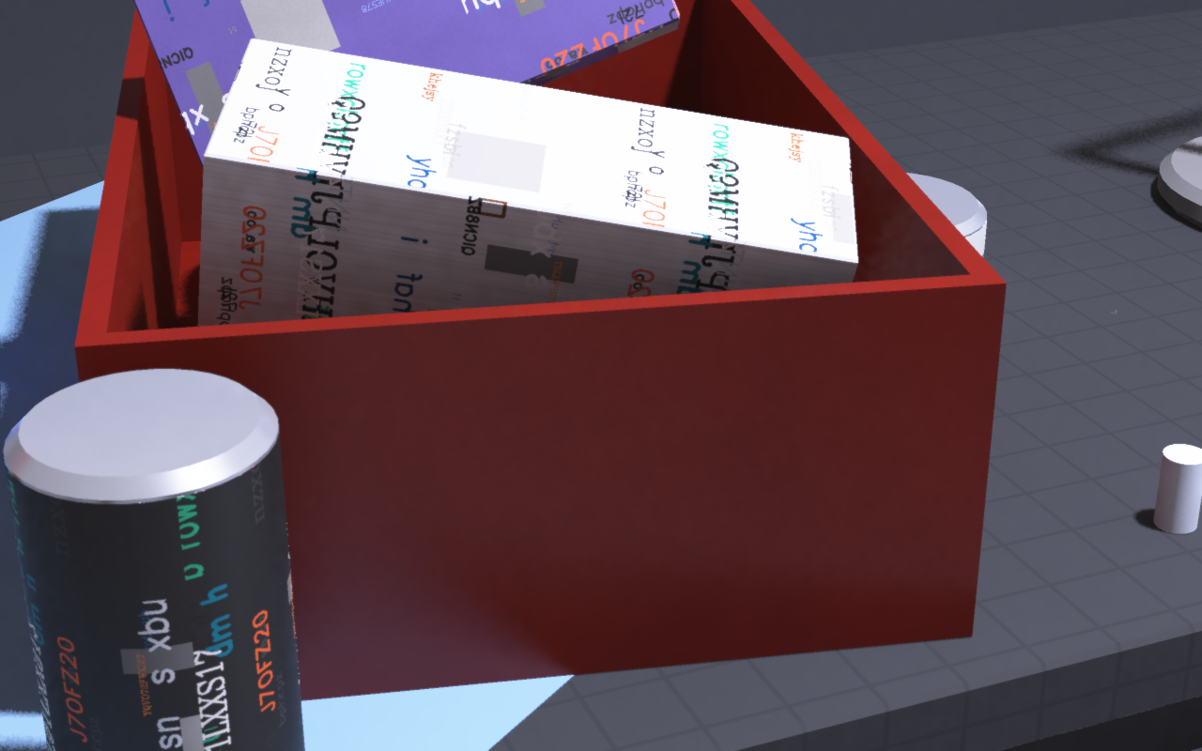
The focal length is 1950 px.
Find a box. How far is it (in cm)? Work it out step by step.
Pixel: (495, 195)
Opposite edges: (203, 184), (848, 140)
Span in the image = √((848 − 203)² + (184 − 140)²) = 646 px
Physical span ≈ 20.1 cm
Distance = focal length × physical span ÷ span in the image = 1950 × 20.1 ÷ 646 = 60.7 cm
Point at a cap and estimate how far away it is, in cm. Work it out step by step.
Pixel: (1179, 489)
Opposite edges: (1174, 533), (1186, 445)
Span in the image = √((1186 − 1174)² + (533 − 445)²) = 89 px
Physical span ≈ 3.1 cm
Distance = focal length × physical span ÷ span in the image = 1950 × 3.1 ÷ 89 = 67.9 cm
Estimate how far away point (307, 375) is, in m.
0.535
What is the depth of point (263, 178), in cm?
56.1
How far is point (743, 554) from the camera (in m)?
0.584
